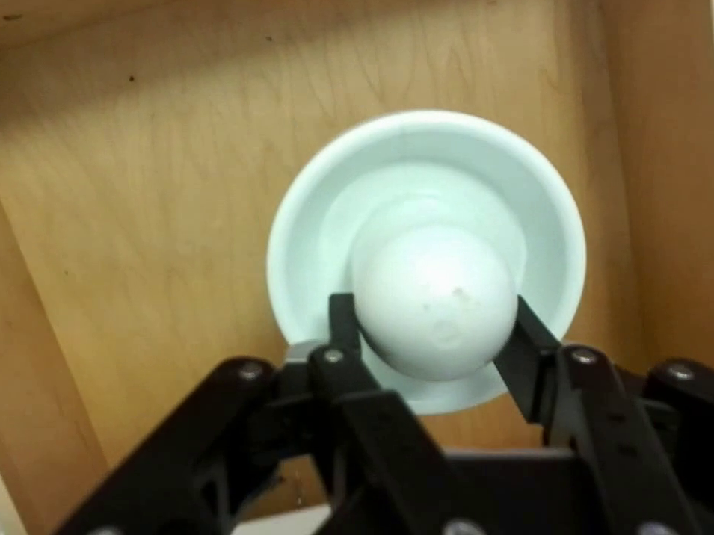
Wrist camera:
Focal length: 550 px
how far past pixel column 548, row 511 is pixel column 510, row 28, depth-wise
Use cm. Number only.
23.0

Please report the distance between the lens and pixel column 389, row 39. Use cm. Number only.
31.3

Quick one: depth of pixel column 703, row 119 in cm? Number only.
26.1

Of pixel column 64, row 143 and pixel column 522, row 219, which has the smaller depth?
pixel column 522, row 219

